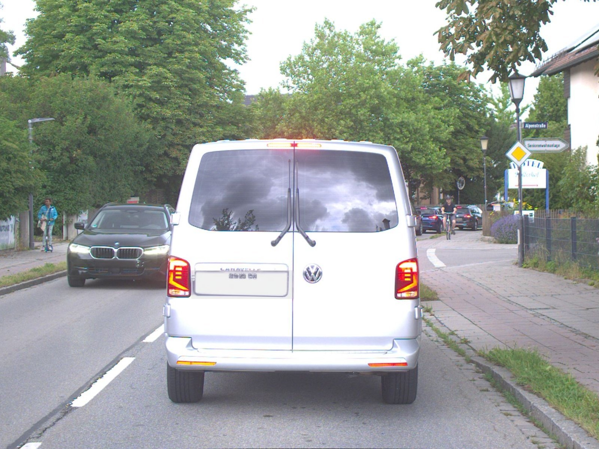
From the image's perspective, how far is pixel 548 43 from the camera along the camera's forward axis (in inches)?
495

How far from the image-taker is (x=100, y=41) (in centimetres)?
5657

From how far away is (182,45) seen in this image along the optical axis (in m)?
57.0

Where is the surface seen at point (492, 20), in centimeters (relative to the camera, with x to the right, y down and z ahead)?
(182, -192, 1214)

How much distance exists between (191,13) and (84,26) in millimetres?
4777

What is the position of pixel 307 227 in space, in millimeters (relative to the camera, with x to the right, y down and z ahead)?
(51, 20, 8758)

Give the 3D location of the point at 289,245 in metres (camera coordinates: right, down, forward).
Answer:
(-0.07, 0.14, 8.68)

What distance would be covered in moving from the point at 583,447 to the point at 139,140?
44409 mm

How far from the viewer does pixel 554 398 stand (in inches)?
357

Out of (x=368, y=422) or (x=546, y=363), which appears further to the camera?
(x=546, y=363)

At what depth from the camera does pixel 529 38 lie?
41.5 ft

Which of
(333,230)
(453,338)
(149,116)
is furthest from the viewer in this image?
(149,116)

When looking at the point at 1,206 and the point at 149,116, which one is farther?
the point at 149,116

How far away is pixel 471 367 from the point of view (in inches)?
470

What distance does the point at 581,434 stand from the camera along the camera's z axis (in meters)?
7.88

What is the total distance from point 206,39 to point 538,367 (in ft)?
160

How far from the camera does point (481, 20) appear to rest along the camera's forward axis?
13798mm

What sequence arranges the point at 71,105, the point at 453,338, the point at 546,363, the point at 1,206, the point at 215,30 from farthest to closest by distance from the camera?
the point at 215,30
the point at 71,105
the point at 1,206
the point at 453,338
the point at 546,363

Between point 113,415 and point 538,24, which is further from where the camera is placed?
point 538,24

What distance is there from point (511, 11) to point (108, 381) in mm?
5057

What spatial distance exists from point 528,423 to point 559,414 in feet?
1.03

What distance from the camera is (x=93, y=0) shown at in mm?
56080

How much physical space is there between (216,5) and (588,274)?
38845 mm
